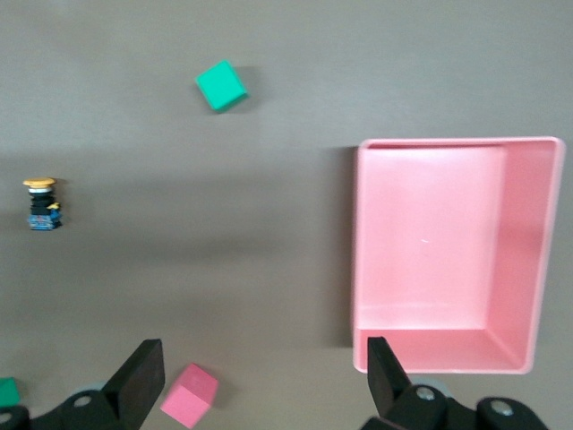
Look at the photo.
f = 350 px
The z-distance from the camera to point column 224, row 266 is 56.8 centimeters.
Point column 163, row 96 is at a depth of 51.4 centimeters.
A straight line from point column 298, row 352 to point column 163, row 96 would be 46.9 centimeters long.
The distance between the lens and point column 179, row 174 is 53.8 centimeters.
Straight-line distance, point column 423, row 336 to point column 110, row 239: 53.5 centimeters.
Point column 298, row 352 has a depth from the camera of 59.7 centimeters.
